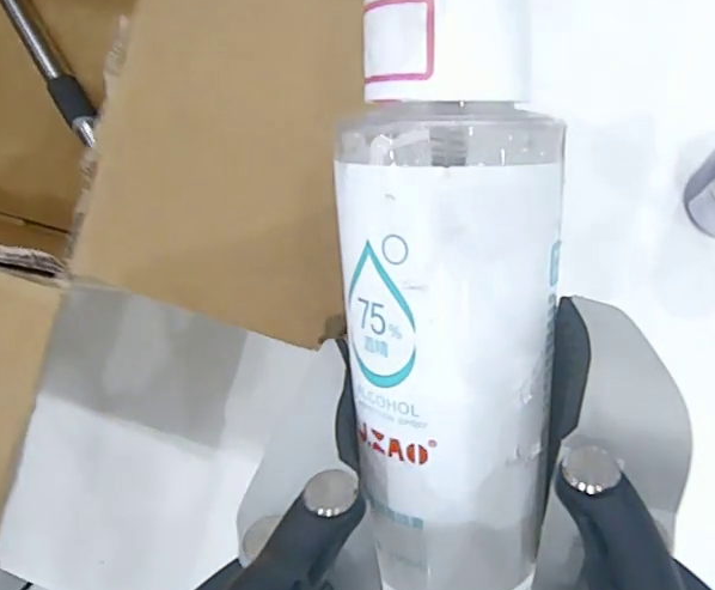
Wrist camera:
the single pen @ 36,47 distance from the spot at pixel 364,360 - 39.6cm
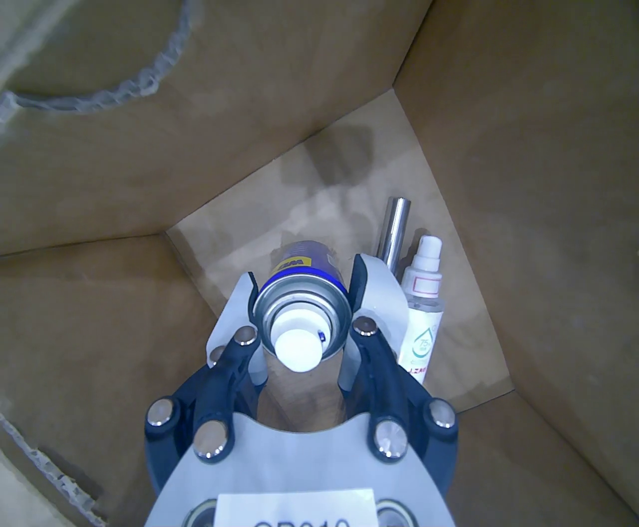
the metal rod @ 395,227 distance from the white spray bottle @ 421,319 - 7.0cm
